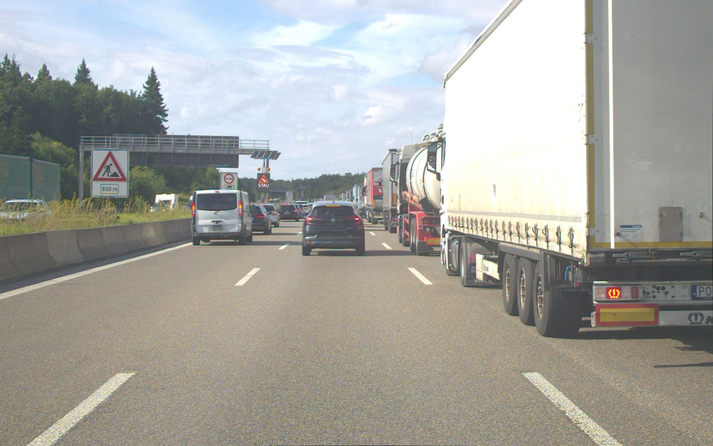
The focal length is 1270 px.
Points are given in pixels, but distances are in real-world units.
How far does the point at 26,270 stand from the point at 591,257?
56.2ft

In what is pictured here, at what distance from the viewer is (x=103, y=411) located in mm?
9362

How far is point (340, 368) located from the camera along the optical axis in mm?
11579

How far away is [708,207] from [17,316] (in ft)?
32.1

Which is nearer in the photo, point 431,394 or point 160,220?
point 431,394

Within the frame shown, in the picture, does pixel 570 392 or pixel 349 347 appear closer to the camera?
pixel 570 392

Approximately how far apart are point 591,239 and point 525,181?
411 cm

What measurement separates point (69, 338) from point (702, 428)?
790 cm

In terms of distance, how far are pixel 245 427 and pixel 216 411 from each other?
2.25 feet

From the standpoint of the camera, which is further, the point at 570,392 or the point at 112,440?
the point at 570,392

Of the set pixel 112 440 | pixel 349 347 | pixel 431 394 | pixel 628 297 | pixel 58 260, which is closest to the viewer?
pixel 112 440

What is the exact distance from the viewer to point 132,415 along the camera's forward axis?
9.07 meters

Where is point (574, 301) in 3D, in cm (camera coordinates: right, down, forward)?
(196, 73, 1134)

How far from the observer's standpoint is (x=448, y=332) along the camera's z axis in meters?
14.8

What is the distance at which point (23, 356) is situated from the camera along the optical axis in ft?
41.2

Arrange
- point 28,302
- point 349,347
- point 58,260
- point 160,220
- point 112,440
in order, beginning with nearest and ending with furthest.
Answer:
point 112,440 < point 349,347 < point 28,302 < point 58,260 < point 160,220

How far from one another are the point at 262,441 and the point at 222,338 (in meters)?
6.17

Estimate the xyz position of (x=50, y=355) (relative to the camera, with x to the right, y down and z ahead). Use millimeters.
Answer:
(-3018, 1353, 12663)

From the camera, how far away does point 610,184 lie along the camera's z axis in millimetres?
11129

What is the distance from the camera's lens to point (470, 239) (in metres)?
24.0

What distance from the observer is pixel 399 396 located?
996 cm

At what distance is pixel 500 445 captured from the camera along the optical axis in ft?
26.5

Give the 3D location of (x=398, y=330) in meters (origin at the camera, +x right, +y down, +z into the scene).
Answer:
(0.53, 1.32, 15.15)
